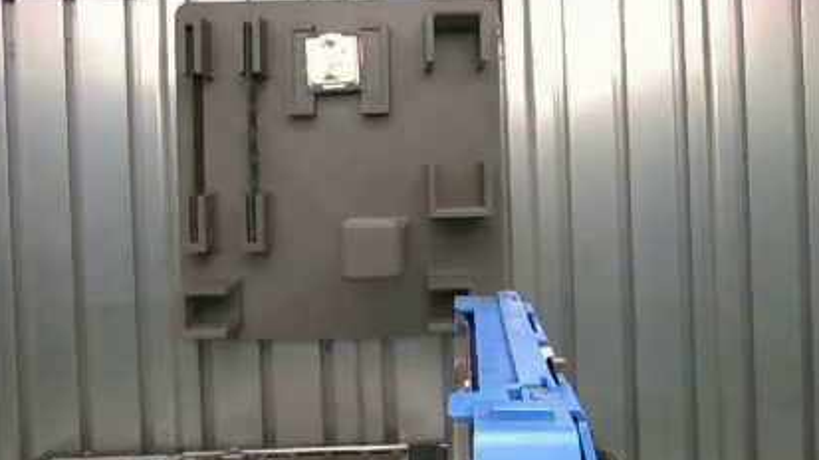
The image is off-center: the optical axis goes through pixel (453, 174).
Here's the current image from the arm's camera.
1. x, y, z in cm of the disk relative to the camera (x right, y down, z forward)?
(0.9, 4.4, 12.3)
